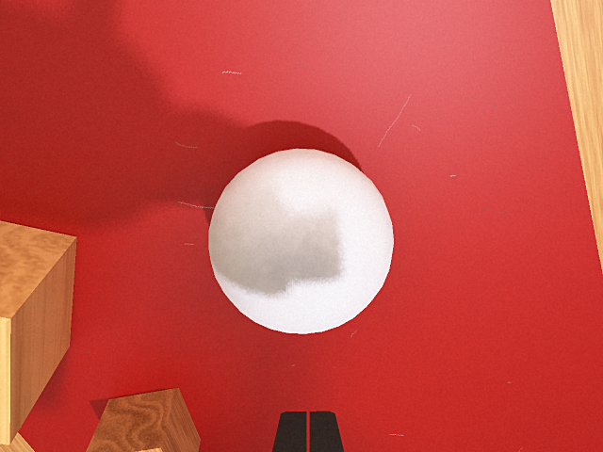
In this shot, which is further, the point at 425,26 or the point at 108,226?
the point at 108,226

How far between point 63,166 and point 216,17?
0.088m

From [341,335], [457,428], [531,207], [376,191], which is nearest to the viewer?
[376,191]

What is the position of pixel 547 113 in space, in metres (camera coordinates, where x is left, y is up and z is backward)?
(-0.095, 0.044, -0.212)

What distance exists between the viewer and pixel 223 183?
227 millimetres

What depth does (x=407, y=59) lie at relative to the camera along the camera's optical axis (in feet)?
0.669

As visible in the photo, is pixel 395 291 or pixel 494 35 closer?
pixel 494 35

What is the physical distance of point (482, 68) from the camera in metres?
0.205

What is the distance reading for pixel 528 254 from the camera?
0.240m

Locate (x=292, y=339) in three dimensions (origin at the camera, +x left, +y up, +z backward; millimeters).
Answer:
(4, -54, -263)

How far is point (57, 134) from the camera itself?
218mm

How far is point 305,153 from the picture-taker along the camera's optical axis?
18.7 cm

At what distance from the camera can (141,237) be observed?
0.239 m

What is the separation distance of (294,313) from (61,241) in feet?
0.380

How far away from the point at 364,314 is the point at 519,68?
124 millimetres

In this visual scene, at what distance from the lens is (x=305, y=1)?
195 mm

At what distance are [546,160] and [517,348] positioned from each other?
0.096m
